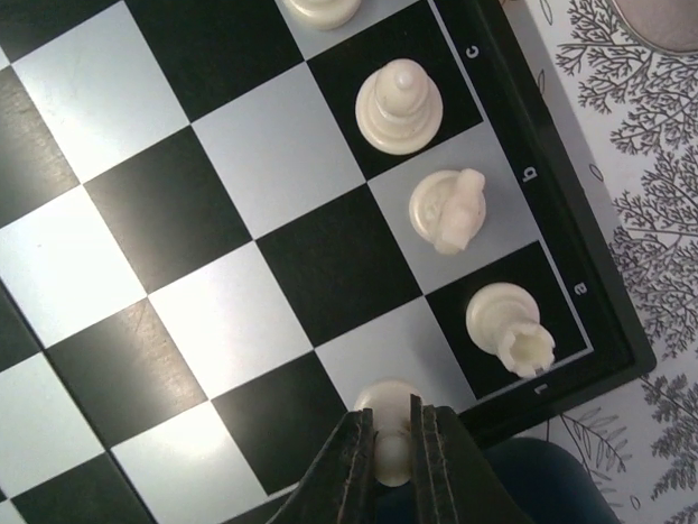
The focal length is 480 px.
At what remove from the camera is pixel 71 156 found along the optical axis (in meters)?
0.124

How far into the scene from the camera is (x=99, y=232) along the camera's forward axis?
126 millimetres

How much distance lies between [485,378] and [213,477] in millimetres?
79

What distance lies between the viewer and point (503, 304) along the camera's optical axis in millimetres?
113

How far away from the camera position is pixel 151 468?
0.135 metres

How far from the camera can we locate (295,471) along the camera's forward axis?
131 millimetres

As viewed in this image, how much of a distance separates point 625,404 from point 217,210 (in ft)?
0.420

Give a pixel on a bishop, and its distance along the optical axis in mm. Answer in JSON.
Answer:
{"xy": [398, 104], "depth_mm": 87}

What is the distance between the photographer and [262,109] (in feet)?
0.385

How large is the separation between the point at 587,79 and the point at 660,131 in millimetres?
25

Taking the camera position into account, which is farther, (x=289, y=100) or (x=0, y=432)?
(x=0, y=432)

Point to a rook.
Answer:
[509, 324]

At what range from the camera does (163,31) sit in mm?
117

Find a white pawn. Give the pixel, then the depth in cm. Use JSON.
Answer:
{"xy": [392, 431], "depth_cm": 10.0}

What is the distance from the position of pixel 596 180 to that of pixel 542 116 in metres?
0.030

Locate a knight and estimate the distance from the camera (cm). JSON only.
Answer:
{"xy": [448, 209], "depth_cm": 8.9}

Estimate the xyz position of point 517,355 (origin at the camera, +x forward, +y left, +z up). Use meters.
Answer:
(0.094, -0.034, -0.019)

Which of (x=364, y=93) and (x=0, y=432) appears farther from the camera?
(x=0, y=432)

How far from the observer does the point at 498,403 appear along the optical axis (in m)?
0.123

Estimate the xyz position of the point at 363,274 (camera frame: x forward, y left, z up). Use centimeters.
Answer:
(12.1, -0.4, -0.3)
